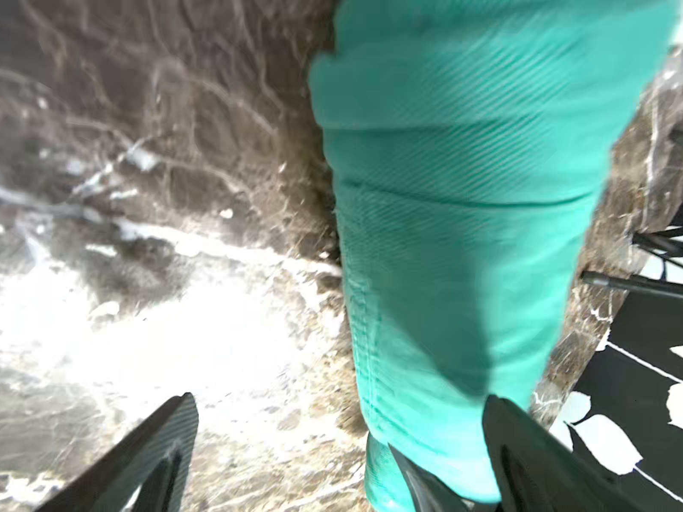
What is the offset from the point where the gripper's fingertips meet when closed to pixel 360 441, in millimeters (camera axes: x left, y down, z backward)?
(-13, 89, -134)

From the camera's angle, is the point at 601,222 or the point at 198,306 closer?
the point at 198,306

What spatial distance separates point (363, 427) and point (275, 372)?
4.08 inches

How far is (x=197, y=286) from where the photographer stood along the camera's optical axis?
12.9 centimetres

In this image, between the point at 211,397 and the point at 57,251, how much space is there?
9.1cm

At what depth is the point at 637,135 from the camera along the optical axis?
0.331m

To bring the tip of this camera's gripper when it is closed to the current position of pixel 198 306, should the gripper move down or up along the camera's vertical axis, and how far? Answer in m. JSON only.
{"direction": "up", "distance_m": 0.027}

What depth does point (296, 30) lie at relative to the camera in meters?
0.116

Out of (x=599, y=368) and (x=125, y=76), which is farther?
(x=599, y=368)

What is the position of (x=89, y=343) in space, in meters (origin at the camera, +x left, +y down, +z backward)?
(0.099, 0.032, -0.115)

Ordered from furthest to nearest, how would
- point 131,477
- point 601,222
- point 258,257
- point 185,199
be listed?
point 601,222 > point 258,257 > point 185,199 > point 131,477

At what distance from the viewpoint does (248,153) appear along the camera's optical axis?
12.2 cm

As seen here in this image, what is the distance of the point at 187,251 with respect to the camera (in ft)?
0.400

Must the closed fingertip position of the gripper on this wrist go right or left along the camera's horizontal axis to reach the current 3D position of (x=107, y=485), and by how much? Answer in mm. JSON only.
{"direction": "left", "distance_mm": 52}

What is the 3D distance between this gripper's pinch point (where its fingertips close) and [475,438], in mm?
66

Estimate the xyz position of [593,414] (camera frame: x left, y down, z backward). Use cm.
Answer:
(-49.8, 29.2, -56.2)

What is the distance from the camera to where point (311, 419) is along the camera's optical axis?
194 millimetres

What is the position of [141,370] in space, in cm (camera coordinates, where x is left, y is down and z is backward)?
(8.7, 4.7, -12.8)

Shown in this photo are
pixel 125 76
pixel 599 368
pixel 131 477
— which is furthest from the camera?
pixel 599 368

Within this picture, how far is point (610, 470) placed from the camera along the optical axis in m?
0.533

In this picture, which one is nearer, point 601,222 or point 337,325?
point 337,325

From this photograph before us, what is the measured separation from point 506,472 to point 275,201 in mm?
126

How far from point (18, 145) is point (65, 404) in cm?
9.3

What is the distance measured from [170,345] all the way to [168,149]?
0.079 meters

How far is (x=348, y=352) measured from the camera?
0.191 metres

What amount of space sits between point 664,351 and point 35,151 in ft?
2.751

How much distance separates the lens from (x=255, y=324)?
15.0 cm
